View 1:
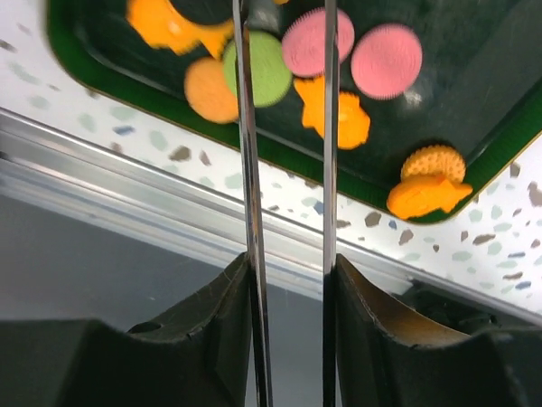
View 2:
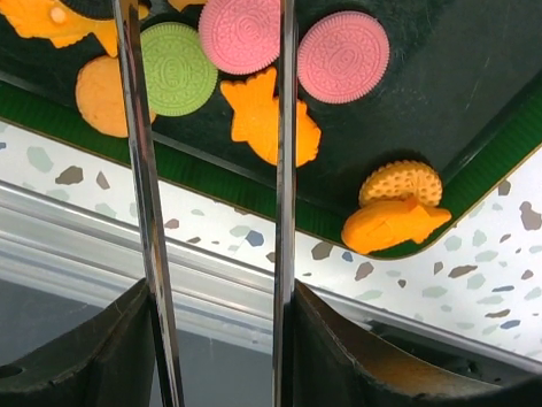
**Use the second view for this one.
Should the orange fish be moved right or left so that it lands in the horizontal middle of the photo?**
left

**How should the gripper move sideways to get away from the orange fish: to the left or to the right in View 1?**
left

